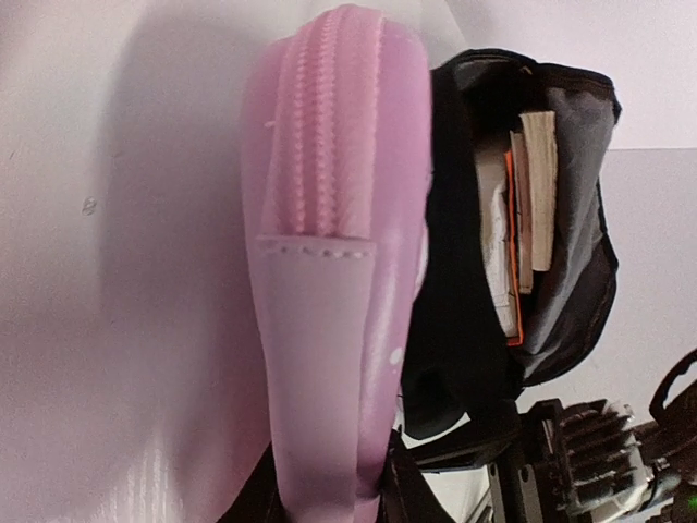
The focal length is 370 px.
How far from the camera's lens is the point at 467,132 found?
0.484 ft

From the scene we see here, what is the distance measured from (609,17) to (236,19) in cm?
55.1

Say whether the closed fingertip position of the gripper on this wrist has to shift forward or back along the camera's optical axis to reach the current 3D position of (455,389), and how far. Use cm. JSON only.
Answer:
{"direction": "forward", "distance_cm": 5.9}

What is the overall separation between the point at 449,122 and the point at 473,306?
79mm

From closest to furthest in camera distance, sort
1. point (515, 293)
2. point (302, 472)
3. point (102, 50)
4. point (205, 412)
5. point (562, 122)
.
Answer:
1. point (302, 472)
2. point (102, 50)
3. point (205, 412)
4. point (562, 122)
5. point (515, 293)

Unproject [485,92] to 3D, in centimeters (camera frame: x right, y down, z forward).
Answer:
(12.4, -13.8, 27.8)

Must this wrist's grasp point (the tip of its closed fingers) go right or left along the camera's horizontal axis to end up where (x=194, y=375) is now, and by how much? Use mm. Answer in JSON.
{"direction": "left", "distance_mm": 48}

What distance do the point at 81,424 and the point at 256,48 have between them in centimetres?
14.6

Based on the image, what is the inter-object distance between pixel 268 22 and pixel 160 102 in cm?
6.9

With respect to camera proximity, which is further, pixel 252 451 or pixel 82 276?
pixel 252 451

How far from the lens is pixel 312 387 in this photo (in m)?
0.057

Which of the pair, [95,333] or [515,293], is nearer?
[95,333]

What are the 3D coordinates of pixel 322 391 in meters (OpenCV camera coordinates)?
(-0.003, 0.022, 0.057)

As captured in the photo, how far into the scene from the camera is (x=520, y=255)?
285 millimetres

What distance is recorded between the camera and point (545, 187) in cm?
25.1

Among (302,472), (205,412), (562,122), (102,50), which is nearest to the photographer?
(302,472)

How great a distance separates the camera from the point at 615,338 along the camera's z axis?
1.959 ft

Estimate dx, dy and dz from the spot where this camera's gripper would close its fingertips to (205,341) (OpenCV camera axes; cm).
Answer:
(-4.5, -2.3, 2.2)

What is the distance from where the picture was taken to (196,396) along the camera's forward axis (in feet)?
0.364

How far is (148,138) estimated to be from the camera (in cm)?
9.8

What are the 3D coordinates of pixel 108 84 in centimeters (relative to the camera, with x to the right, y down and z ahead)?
(-6.6, -4.9, 8.5)

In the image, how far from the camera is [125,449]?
88mm

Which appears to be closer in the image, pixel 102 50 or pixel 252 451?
pixel 102 50

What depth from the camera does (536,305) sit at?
29.3 cm

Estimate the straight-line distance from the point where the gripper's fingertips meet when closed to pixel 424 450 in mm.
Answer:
102

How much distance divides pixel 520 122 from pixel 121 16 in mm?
263
